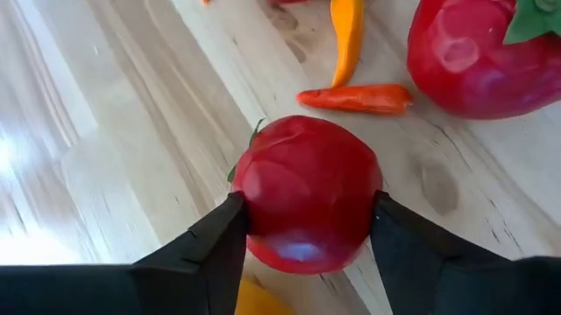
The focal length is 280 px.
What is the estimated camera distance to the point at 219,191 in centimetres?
14.7

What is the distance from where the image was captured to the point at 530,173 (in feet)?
0.398

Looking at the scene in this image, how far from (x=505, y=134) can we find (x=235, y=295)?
130 millimetres

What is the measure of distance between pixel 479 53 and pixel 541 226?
87mm

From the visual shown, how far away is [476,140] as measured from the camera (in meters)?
0.125

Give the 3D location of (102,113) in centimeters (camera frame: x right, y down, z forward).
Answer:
(-10.3, -2.7, 16.1)

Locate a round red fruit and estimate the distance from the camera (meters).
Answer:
[306, 192], 0.090 meters

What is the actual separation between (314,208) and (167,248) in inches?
1.75

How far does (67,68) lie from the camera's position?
0.165m

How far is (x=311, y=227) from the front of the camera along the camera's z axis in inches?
3.56

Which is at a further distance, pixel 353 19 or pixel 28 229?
pixel 28 229

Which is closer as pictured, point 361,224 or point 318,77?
point 361,224

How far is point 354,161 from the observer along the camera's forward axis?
0.096m

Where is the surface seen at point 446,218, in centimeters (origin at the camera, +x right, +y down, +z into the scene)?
(7.4, 2.6, 12.7)

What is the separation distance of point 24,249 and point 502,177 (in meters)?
0.261

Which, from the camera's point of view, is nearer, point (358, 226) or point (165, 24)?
point (358, 226)

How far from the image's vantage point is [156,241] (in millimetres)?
154

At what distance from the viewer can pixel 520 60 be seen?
81 mm
